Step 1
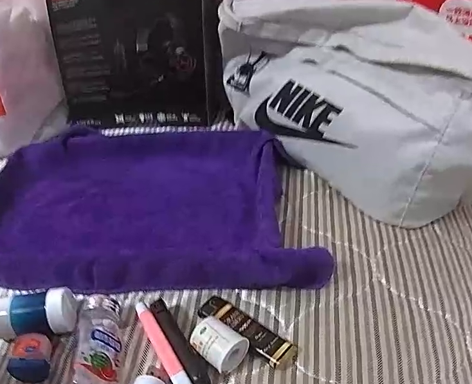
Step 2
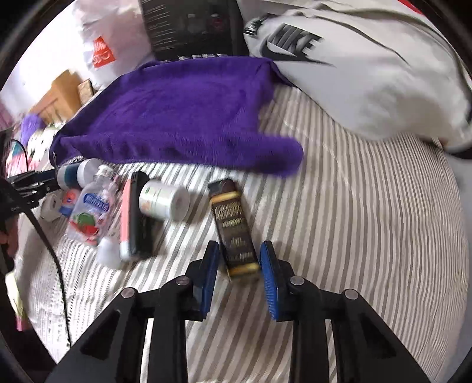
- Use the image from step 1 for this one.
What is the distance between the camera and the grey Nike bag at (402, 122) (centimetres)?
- Approx. 32.5 cm
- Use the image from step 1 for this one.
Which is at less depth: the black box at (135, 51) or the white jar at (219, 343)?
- The white jar
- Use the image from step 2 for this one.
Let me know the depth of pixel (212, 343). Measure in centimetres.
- Approx. 9.5 cm
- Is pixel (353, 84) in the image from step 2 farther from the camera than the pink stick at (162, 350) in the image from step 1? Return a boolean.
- False
